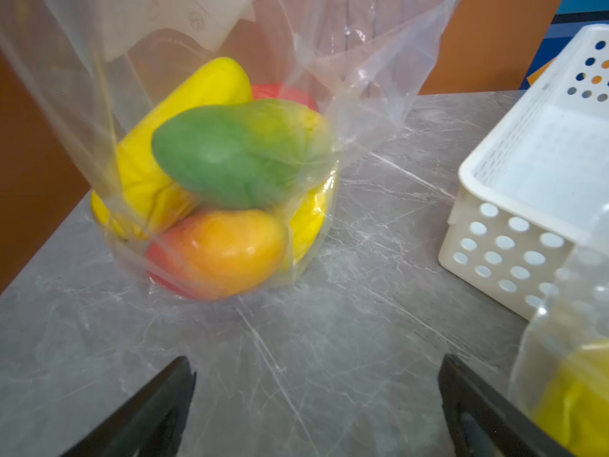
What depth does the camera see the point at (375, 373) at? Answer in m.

approx. 0.156 m

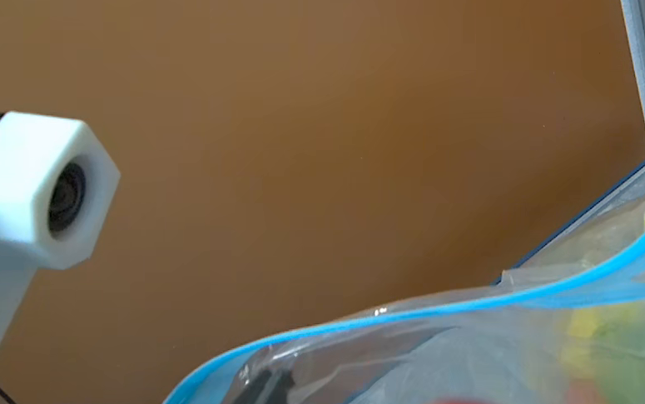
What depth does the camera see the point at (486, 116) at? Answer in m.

approx. 0.536 m

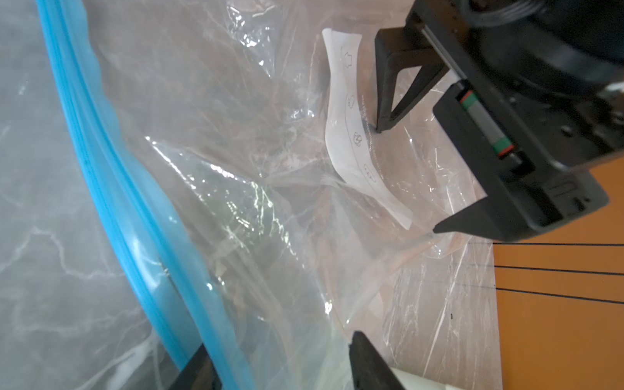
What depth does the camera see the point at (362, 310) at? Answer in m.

approx. 0.184 m

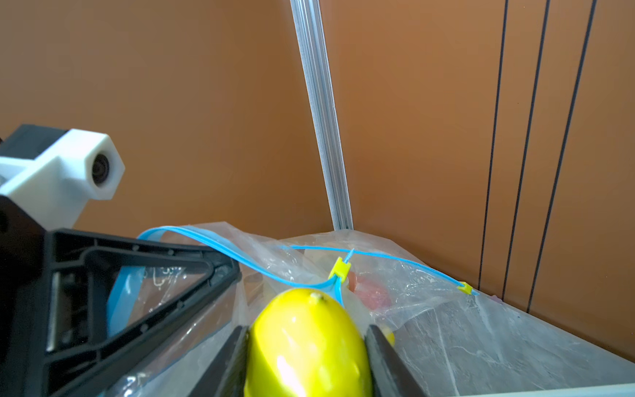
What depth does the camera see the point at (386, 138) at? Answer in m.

approx. 0.524 m

